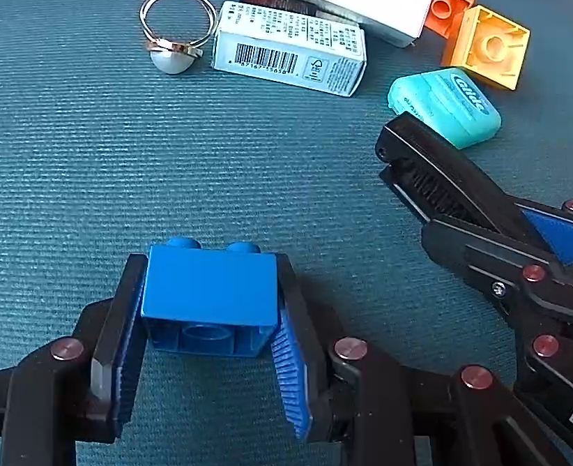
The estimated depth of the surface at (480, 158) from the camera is 18.7 cm.
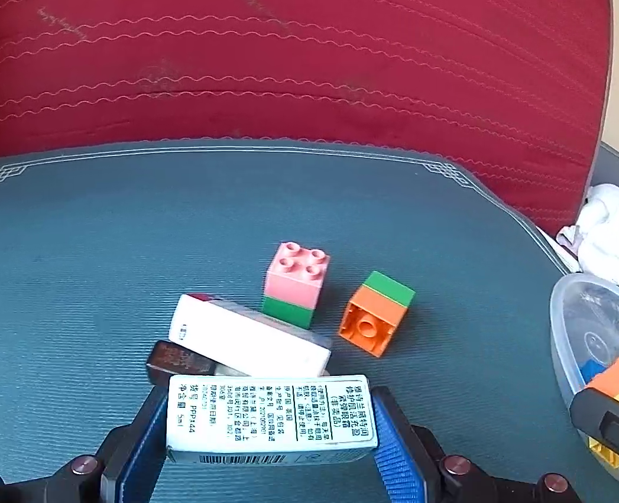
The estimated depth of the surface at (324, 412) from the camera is 9.9 cm.
